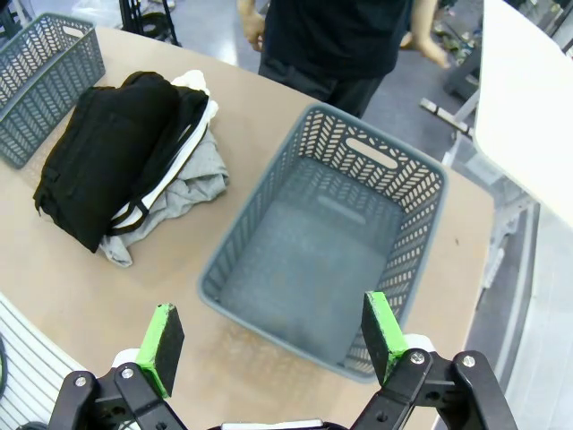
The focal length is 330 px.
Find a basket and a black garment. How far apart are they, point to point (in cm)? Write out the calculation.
Basket: pixel (337, 223), depth: about 49.9 cm
Black garment: pixel (341, 39), depth: about 60.3 cm
Gap in the image plane: about 38.7 cm
Depth gap = 60.3 - 49.9 = 10.4 cm
Distance = sqrt(gap in the image plane^2 + depth gap^2) = sqrt(38.7^2 + 10.4^2) = 40.1 cm
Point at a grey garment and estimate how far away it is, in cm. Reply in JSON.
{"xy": [201, 179], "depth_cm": 46.6}
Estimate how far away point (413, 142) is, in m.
1.718
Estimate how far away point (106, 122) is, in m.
0.385
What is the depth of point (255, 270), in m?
0.458
